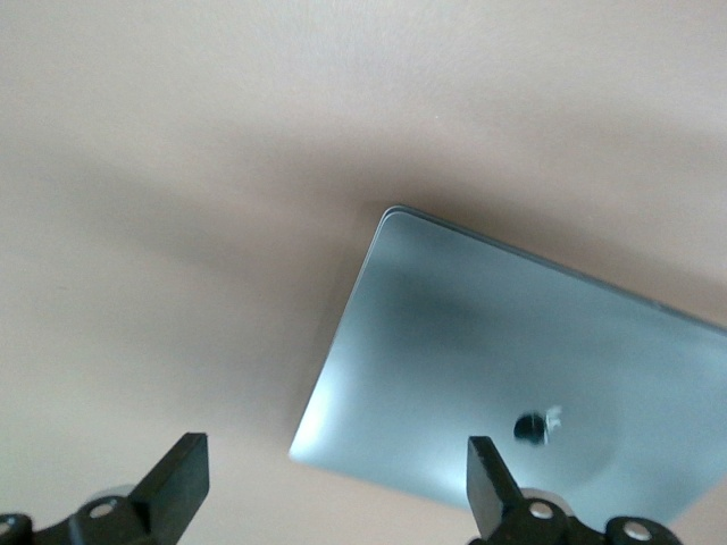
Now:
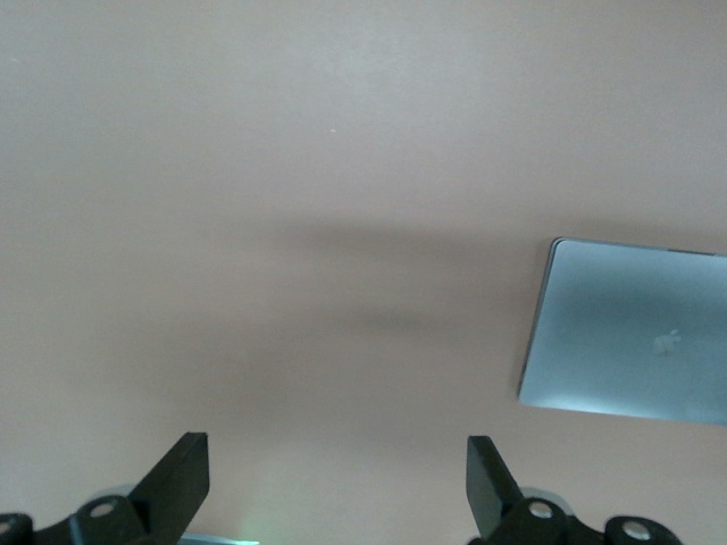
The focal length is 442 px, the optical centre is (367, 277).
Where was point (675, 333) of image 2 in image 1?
[553, 409]
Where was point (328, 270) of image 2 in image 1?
out of view
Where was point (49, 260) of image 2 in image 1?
out of view
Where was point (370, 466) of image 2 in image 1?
[59, 488]
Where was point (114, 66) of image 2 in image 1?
out of view
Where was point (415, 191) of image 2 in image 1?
[126, 39]
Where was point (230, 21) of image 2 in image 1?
out of view
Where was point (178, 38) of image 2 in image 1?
out of view
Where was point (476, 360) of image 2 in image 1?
[230, 377]
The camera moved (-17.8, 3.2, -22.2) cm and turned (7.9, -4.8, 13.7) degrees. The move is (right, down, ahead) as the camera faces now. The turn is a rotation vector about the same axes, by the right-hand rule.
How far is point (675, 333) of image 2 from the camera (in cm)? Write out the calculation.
Match in image 1: (553, 409)
Lens distortion: small
With the camera's turn undone = (553, 409) rotated by (-7.9, 4.8, -13.7) degrees = (645, 427)
Parallax in y = 427 - 333 = 94 px
Pixels from centre = 427 - 277 = 150 px
Depth = (focal length * move down - pixels from centre * move ahead) / parallax = (442 * 3.2 - 150 * (-22.2)) / 94 = (1414.4 - (-3330)) / 94 = 4744.4 / 94 = 50.5 cm
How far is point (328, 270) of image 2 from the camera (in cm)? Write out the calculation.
Match in image 1: out of view, so can't triangulate
Depth ≈ 49.8 cm
